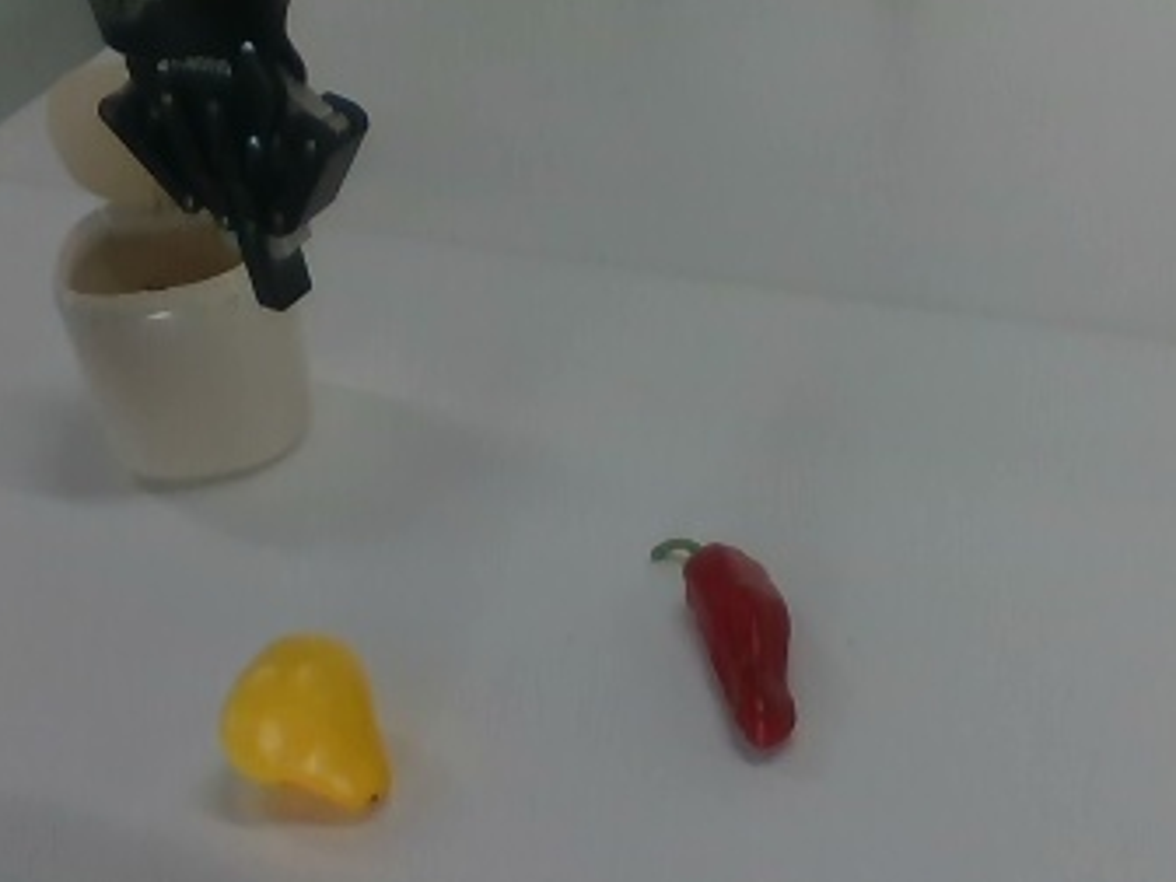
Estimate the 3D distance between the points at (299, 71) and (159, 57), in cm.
5.4
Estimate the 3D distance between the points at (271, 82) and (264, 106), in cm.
1.2
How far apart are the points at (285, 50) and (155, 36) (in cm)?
5.1
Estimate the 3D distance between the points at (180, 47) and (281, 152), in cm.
7.5
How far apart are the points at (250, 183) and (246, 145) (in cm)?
1.6
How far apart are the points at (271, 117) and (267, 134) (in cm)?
1.0
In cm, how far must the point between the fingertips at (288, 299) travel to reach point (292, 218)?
6.0
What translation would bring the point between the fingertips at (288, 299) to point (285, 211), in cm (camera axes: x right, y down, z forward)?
0.6, -3.3, -5.2
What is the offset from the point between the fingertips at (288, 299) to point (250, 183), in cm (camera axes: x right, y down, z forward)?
-0.8, -4.4, -5.2
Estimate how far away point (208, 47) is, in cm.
79.0
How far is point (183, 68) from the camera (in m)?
0.827
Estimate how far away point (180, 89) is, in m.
0.832
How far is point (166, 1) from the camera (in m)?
0.779
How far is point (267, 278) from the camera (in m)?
0.872
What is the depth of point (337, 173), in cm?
83.8
